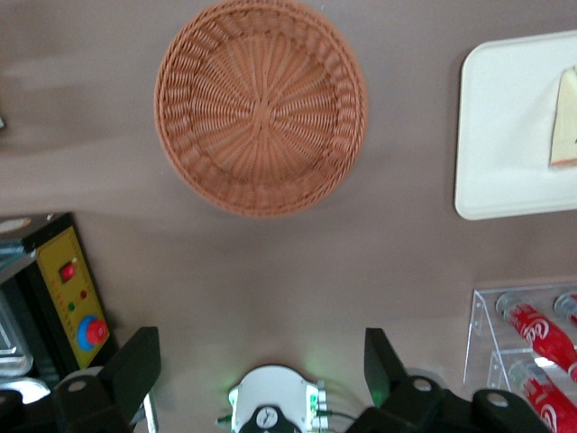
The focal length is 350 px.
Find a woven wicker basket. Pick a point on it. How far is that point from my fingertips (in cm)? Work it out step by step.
Where the fingertips would meet: at (264, 333), depth ≈ 16.3 cm
Woven wicker basket: at (261, 90), depth ≈ 50.7 cm
Ahead = object depth - fingertip depth = 50.7 - 16.3 = 34.4 cm
Right of the fingertips ≈ -3.0 cm
Down from the fingertips ≈ -24.2 cm
Distance = sqrt(ahead^2 + right^2 + down^2) = sqrt(34.4^2 + (-3.0)^2 + (-24.2)^2) = 42.2 cm
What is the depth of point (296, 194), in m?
0.54
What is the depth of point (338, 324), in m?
0.67
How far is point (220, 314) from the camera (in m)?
0.67
